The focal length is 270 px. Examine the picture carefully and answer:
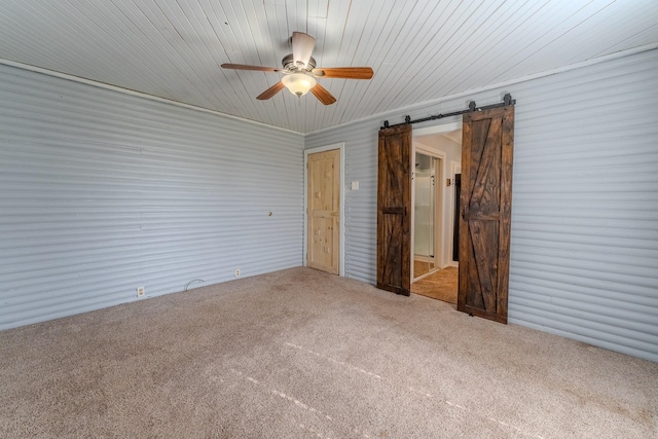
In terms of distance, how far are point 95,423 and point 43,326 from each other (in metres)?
2.02

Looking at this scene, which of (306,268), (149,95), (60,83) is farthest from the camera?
(306,268)

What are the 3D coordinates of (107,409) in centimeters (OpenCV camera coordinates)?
(-142, 122, 172)

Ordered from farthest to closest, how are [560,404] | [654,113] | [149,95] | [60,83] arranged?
[149,95] → [60,83] → [654,113] → [560,404]

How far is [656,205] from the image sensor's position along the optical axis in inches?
90.0

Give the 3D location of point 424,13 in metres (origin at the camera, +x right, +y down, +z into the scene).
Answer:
(0.70, -1.52, 1.98)

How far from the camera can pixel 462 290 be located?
3270mm

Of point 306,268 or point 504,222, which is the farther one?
point 306,268

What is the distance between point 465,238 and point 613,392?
171cm

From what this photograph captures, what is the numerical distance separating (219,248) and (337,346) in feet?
8.93

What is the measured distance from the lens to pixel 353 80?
9.93 feet

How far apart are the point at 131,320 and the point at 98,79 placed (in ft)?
9.16

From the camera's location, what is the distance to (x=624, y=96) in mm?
2395

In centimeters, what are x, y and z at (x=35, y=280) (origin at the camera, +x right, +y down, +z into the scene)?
(-315, 65, 288)

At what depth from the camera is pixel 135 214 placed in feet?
11.6

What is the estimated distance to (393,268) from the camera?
4.03 m

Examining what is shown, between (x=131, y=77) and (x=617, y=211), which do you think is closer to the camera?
(x=617, y=211)

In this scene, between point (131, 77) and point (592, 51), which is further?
point (131, 77)

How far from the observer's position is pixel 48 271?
2951 millimetres

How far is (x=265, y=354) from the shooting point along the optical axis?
93.0 inches

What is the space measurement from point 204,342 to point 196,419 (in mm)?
988

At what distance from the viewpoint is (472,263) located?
320 cm

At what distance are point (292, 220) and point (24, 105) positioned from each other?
12.3ft
